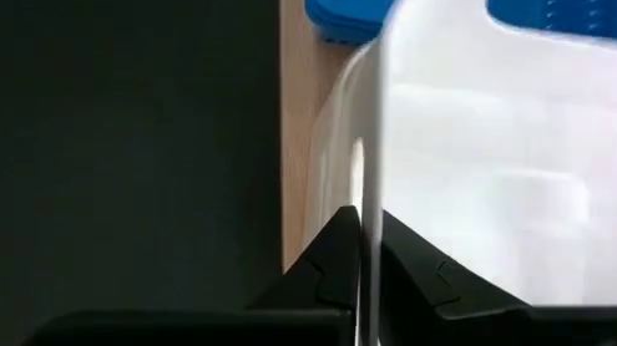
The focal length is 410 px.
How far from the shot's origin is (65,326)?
0.036m

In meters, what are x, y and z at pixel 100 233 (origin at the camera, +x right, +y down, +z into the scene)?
(-0.165, 0.048, 0.332)

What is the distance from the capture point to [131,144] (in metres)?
0.336

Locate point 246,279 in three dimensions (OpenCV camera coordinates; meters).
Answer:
(-0.053, 0.091, 0.352)

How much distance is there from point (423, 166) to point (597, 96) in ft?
0.298

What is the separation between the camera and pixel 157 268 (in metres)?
0.339

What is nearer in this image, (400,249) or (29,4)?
(400,249)

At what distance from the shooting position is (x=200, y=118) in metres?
0.346

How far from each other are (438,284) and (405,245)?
0.051ft

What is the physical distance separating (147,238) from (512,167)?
281mm

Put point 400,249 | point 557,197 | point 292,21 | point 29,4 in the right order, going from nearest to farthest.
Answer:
point 400,249 < point 557,197 < point 292,21 < point 29,4

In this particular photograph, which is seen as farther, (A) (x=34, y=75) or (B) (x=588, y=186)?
(A) (x=34, y=75)

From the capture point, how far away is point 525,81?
166 mm

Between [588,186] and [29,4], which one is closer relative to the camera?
[588,186]

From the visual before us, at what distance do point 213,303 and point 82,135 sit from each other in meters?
0.172

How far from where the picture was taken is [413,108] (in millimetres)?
161

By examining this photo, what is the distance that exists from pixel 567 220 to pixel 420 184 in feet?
0.245

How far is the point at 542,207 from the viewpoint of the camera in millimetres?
173

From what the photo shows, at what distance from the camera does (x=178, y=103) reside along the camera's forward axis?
343 mm

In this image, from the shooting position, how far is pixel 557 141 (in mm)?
174

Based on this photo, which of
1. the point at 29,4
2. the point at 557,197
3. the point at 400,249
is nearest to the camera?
the point at 400,249

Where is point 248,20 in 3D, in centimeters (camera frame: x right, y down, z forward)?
(-5.2, -13.3, 35.4)

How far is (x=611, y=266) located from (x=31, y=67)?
40.3 centimetres
